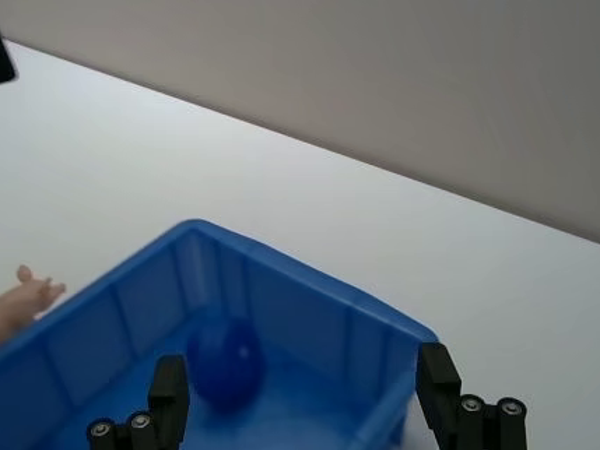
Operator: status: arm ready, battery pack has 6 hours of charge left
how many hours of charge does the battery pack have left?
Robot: it has 6 hours of charge left.
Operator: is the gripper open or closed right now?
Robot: the gripper is open.
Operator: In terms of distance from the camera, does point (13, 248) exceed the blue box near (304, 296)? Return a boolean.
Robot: true
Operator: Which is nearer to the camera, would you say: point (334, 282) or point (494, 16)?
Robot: Point (334, 282) is closer to the camera.
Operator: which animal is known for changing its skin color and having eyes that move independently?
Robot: that's the chameleon.
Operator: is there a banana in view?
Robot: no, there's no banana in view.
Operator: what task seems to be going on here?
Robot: picking up or placing a ball
